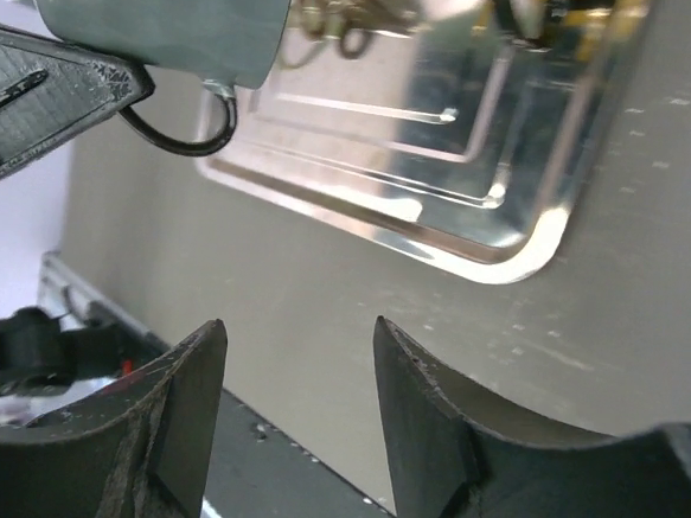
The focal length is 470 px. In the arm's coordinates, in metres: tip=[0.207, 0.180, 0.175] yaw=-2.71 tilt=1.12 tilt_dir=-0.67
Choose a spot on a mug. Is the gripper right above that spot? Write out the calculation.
Mug: pixel (212, 27)
Spot straight below the gripper: (493, 313)
Error right in the picture: about -0.035 m
Error up in the picture: about 0.109 m
Picture right, in the arm's axes = (cos(yaw), sin(yaw)) = (cos(-2.71), sin(-2.71)) = (-0.908, -0.418)
Picture up, in the arm's axes = (-sin(yaw), cos(yaw)) = (0.418, -0.908)
Move = error right * picture right + error up * picture up = -0.035 * (-0.908, -0.418) + 0.109 * (0.418, -0.908) = (0.077, -0.084) m
Goal = tip + move = (0.207, 0.180) + (0.077, -0.084) = (0.284, 0.096) m
Length of the move = sqrt(0.077^2 + (-0.084)^2) = 0.114 m
Lined up (within 0.02 m)? 0.114 >= 0.02, so no
